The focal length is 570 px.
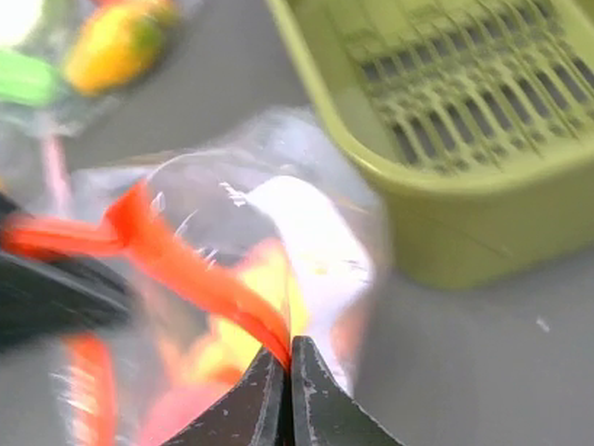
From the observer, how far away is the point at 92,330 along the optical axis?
0.19m

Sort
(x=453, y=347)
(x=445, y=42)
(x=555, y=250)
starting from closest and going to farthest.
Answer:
1. (x=555, y=250)
2. (x=453, y=347)
3. (x=445, y=42)

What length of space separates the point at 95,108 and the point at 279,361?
52.5 cm

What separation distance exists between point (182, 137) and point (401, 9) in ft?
0.78

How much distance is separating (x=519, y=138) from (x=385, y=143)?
104 millimetres

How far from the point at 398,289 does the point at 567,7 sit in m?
0.30

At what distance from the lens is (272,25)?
1.990ft

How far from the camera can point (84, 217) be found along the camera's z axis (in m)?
0.51

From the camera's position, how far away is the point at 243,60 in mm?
588

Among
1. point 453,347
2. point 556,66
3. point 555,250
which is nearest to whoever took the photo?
point 555,250

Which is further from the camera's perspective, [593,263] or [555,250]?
[593,263]

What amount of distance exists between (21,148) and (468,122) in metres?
0.43

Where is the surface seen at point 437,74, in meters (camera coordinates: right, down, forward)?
(0.122, -0.127, 0.501)

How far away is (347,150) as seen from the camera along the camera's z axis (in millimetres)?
291

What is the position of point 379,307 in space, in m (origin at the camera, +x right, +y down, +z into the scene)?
(0.062, 0.063, 0.419)

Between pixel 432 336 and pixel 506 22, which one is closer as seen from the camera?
pixel 432 336

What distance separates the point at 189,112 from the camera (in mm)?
565

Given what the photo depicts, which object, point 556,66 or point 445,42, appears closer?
point 556,66

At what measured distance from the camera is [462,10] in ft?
1.75

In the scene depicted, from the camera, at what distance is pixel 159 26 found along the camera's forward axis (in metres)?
0.59

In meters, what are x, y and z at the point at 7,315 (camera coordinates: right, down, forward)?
(-0.091, 0.029, 0.178)

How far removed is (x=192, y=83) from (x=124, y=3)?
9.6 centimetres

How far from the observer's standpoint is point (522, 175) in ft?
0.85
